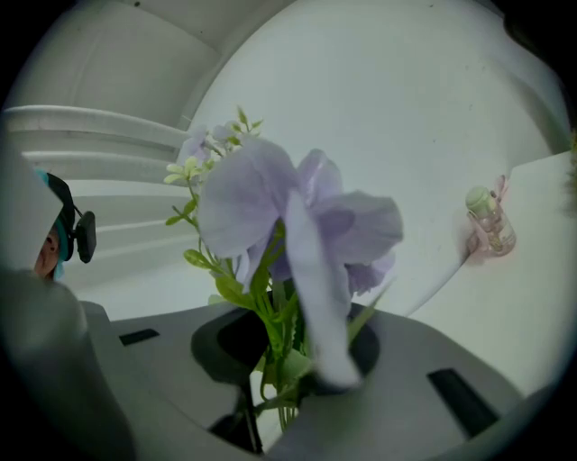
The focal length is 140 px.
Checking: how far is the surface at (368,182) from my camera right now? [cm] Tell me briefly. That's 36.4 cm.
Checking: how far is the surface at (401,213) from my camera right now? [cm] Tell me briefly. That's 33.0 cm.
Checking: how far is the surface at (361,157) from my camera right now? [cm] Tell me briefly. That's 36.1 cm.
